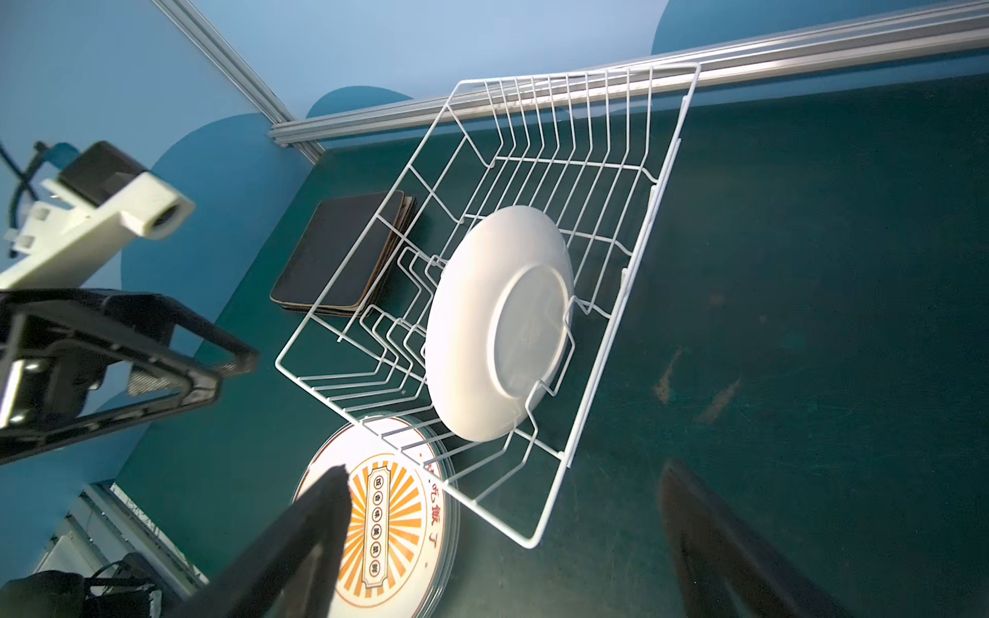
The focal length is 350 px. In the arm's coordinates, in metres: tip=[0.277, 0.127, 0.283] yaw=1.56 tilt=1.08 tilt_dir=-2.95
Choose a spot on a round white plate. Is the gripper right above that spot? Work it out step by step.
Round white plate: at (496, 329)
Spot straight below the gripper: (603, 508)
Gap right in the image ≈ -0.043 m
Gap up in the image ≈ 0.104 m
Image right, in the arm's axes = (cos(yaw), sin(yaw)) = (cos(1.56), sin(1.56)) = (0.011, 1.000)
Image up, in the arm's axes = (-sin(yaw), cos(yaw)) = (-1.000, 0.011)
Move = gap right · image right + gap up · image up = -0.043 · (0.011, 1.000) + 0.104 · (-1.000, 0.011) = (-0.104, -0.042) m
Goal = tip + move = (0.277, 0.127) + (-0.104, -0.042) = (0.173, 0.085) m
Length of the move = √((-0.104)² + (-0.042)²) = 0.112 m
Lined up (within 0.02 m)? 0.112 ≥ 0.02, so no
